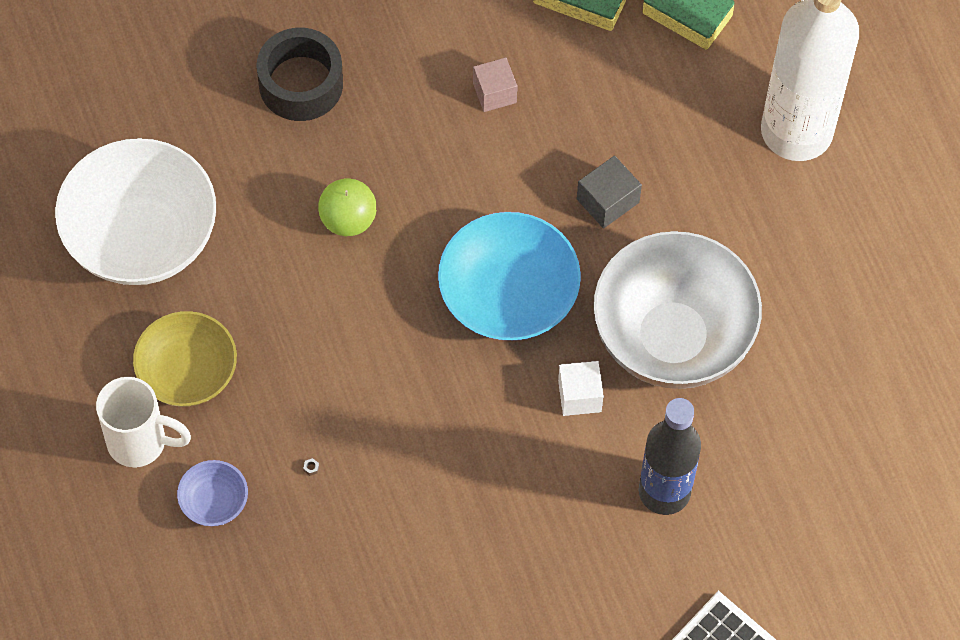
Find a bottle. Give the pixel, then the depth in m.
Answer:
(809,78), 3.257 m

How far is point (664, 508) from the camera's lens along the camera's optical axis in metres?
3.225

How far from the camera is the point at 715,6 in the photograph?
11.438ft

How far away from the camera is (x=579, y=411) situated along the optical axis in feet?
10.783

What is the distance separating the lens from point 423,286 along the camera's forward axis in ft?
11.024

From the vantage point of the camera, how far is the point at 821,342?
3.336 meters

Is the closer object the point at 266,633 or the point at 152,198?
the point at 266,633

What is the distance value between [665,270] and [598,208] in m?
0.108

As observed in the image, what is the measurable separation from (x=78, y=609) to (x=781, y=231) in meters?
0.935

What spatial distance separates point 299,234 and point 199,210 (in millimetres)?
121

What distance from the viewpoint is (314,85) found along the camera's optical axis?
3.472 meters

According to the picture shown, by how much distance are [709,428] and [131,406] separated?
0.662 m

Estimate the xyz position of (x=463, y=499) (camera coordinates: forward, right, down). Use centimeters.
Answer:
(324.9, -1.9, 20.4)

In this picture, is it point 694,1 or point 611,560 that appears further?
point 694,1

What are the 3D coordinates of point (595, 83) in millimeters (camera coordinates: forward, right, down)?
(3477, 140, -287)

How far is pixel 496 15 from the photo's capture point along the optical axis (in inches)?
138.42

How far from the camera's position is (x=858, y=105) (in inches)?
136.56
